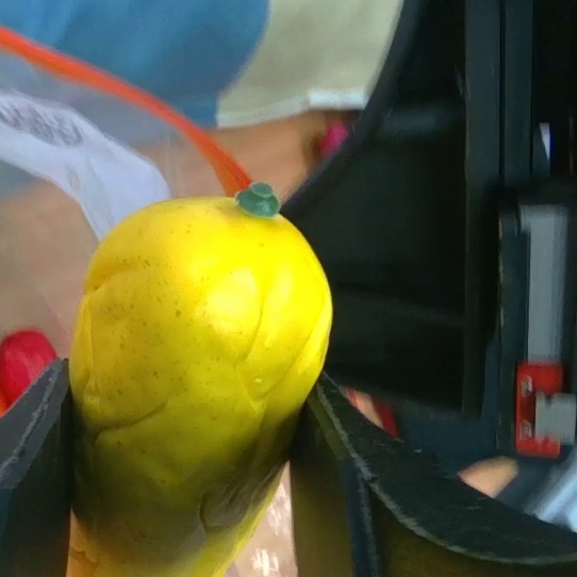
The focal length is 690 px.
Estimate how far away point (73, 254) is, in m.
0.425
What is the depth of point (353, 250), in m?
0.152
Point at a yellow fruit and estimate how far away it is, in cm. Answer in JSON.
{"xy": [199, 345], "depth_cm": 10.4}
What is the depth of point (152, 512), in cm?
11.8
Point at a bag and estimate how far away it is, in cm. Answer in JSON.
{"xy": [15, 228], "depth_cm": 41.0}
